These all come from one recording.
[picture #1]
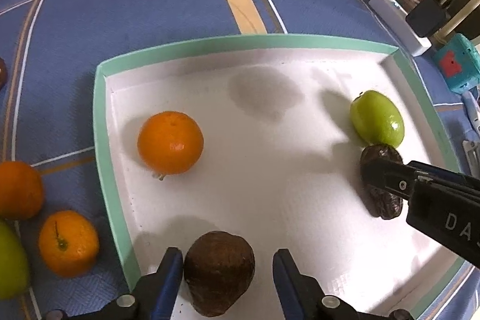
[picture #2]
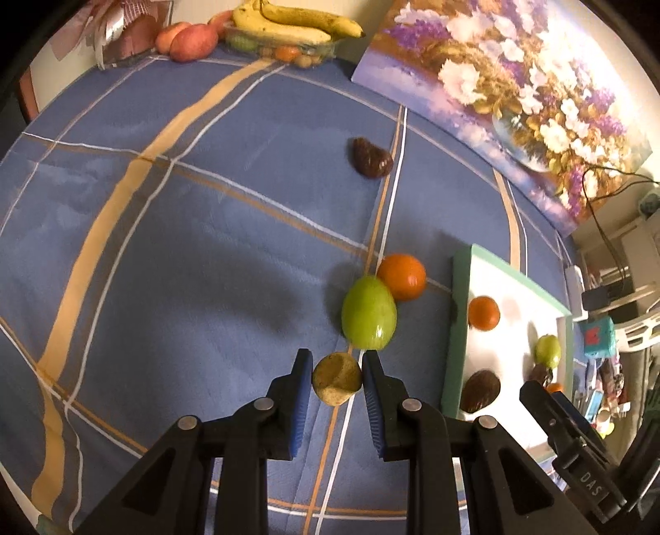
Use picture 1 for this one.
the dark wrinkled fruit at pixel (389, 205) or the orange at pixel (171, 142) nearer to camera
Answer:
The orange
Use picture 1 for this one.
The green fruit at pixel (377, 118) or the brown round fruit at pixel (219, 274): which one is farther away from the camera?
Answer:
The green fruit
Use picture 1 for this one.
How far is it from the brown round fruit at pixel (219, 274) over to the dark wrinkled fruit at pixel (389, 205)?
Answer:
12.5 cm
